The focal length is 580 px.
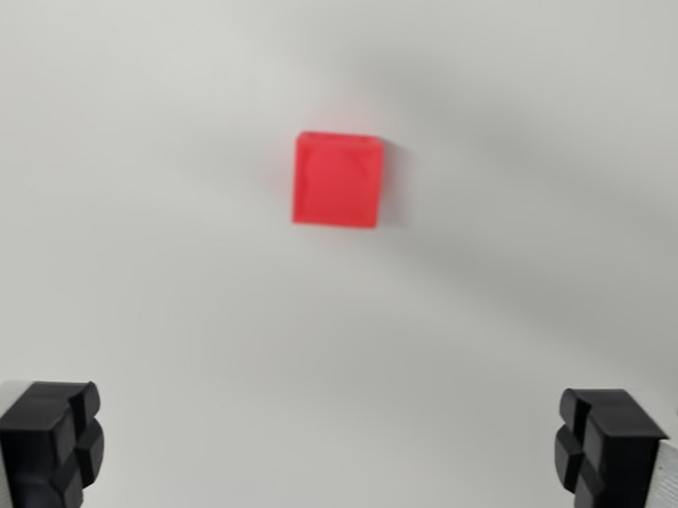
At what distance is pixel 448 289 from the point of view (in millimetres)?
432

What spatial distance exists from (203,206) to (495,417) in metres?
0.280

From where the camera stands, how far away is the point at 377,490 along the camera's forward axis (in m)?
0.485

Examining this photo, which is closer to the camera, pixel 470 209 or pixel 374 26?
pixel 374 26

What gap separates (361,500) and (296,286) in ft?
0.647

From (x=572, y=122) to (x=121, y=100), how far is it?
309 millimetres

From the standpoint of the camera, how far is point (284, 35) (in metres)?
0.383

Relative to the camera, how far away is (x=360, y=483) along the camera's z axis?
0.483 metres

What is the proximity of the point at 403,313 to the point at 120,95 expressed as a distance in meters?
0.255

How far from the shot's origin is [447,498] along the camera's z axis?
1.594ft

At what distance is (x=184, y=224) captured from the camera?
1.379 feet

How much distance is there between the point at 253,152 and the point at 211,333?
14.4 cm

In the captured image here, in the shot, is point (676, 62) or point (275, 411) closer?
point (676, 62)

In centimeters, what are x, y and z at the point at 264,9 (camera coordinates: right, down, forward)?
(-4.8, -16.0, 37.8)

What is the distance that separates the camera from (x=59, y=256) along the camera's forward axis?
42.8 centimetres

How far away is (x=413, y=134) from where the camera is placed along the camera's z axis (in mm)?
400

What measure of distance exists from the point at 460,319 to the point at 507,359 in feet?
0.165

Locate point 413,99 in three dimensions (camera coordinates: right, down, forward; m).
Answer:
(0.051, -0.105, 0.393)

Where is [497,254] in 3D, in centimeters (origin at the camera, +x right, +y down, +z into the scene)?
(11.6, 0.0, 42.4)

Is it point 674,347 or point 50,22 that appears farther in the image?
point 674,347

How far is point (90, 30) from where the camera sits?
15.10 inches
